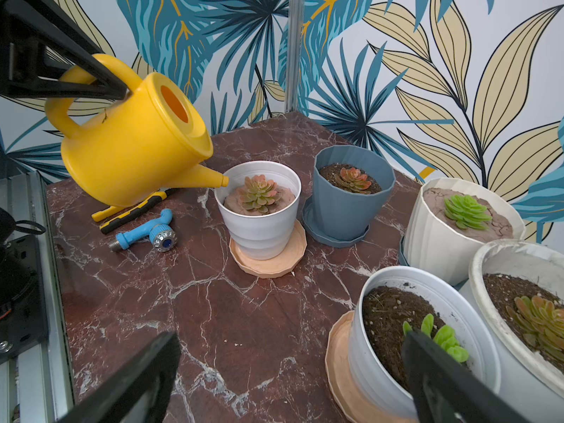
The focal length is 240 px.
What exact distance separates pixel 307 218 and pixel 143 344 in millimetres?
317

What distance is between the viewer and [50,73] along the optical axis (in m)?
0.22

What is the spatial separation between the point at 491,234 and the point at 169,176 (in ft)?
1.42

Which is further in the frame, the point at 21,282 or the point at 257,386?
the point at 21,282

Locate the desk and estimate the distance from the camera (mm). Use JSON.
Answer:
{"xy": [214, 312], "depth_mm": 352}

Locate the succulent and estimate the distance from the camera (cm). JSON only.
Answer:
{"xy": [259, 193], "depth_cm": 35.8}

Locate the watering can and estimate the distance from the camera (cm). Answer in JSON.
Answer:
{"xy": [129, 146], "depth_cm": 23.8}

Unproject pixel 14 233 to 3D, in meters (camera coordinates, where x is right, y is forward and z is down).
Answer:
(-0.453, 0.419, 0.034)

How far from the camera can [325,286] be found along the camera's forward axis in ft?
1.26

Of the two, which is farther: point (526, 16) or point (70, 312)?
point (526, 16)

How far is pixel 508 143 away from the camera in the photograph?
0.45 m

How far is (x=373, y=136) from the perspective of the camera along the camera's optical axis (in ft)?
2.19

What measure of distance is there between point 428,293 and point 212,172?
30.2 cm

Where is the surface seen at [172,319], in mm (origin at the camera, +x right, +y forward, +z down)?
(-155, 344, 142)

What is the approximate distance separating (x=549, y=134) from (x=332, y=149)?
0.38 m

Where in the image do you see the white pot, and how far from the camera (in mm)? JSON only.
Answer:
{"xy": [257, 227], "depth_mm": 321}

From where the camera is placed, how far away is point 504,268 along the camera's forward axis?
293 millimetres

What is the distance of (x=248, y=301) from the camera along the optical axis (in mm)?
365

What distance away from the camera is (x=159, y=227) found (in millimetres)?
412

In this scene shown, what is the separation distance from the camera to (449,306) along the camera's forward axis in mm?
263

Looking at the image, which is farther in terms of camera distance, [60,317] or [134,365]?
[60,317]
